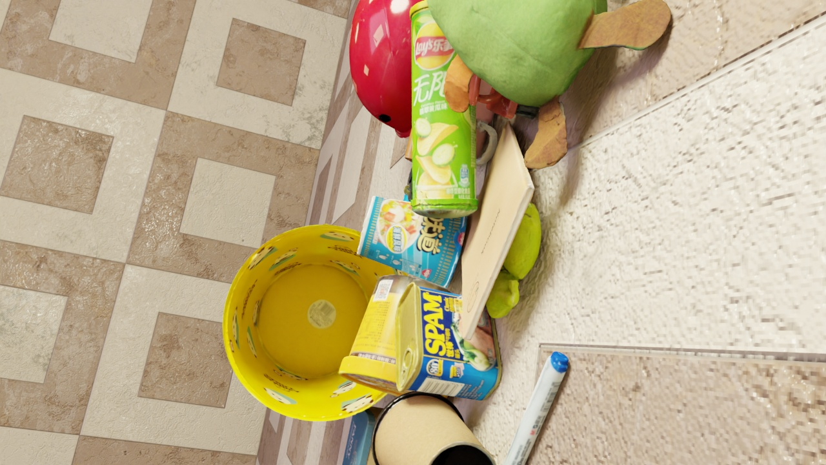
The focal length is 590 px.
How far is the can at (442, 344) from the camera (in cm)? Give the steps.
Opposite edges: (447, 291), (447, 396)
Actual size ≈ 9.9 cm
Size in pixels = 396 - 291 = 105 px
Depth = focal length × actual size / size in pixels = 590 × 9.9 / 105 = 55.6 cm
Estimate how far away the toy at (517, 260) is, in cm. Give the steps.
Opposite edges: (538, 211), (492, 318)
Actual size ≈ 10.2 cm
Size in pixels = √((538 - 492)² + (318 - 211)²) = 116 px
Depth = focal length × actual size / size in pixels = 590 × 10.2 / 116 = 51.9 cm
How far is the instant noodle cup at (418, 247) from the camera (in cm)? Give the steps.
Opposite edges: (362, 225), (460, 254)
Actual size ≈ 11.8 cm
Size in pixels = √((460 - 362)² + (254 - 225)²) = 102 px
Depth = focal length × actual size / size in pixels = 590 × 11.8 / 102 = 68.3 cm
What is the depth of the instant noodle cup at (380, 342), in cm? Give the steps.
Opposite edges: (414, 276), (366, 385)
Actual size ≈ 13.0 cm
Size in pixels = √((414 - 366)² + (385 - 276)²) = 119 px
Depth = focal length × actual size / size in pixels = 590 × 13.0 / 119 = 64.5 cm
